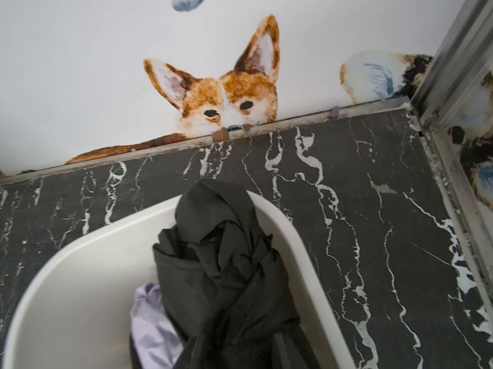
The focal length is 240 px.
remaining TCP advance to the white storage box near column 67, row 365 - 2.5 cm
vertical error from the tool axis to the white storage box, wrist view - down by 5.1 cm
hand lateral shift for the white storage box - left by 10.4 cm
